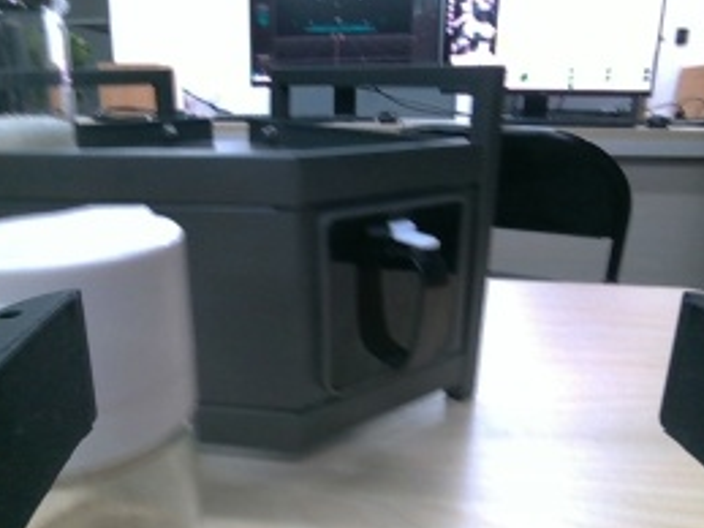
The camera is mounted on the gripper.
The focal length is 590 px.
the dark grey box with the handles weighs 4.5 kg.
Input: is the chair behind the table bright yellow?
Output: no, it's black
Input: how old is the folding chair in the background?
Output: can't tell from the photo
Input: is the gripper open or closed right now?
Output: it's open, with its two jaws wide apart.
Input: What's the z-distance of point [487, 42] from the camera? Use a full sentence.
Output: Point [487, 42] has a depth from the camera of 1.819 m.
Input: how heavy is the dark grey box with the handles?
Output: it weighs 4.5 kg.
